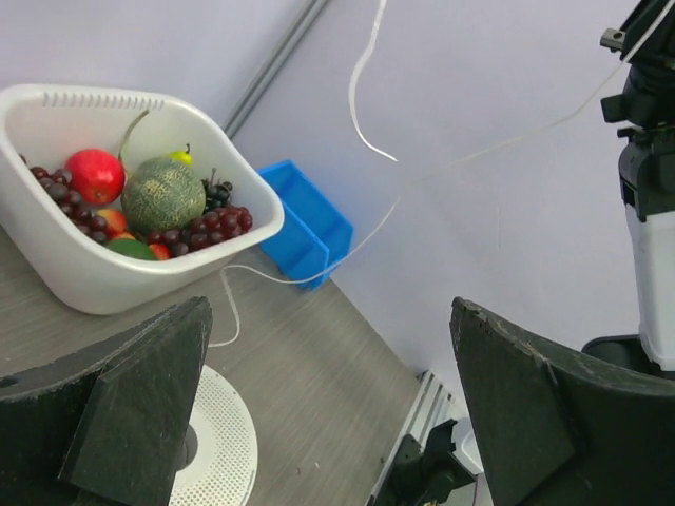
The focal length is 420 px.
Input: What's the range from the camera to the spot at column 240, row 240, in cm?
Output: The camera is 55.3 centimeters from the spot at column 240, row 240.
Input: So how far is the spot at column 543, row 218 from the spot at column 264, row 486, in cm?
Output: Around 64.2 centimeters.
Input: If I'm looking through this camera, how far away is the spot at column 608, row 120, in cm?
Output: Depth: 40.8 centimeters.
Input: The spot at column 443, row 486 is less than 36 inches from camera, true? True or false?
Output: true
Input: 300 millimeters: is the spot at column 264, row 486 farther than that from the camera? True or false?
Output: true
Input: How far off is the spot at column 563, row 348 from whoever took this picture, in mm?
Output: Looks like 95 millimeters.
